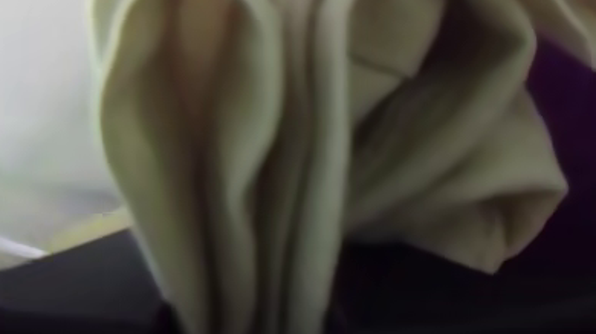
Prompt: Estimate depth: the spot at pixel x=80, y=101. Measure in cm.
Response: roughly 64.3 cm

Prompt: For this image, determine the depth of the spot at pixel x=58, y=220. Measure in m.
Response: roughly 1.169 m

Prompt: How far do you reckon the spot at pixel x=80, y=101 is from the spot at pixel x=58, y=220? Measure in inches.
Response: roughly 25.2 in

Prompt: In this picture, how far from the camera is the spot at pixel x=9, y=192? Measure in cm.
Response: roughly 97.7 cm

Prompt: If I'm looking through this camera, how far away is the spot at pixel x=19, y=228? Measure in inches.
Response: roughly 47.4 in

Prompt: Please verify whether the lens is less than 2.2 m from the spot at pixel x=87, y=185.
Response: yes

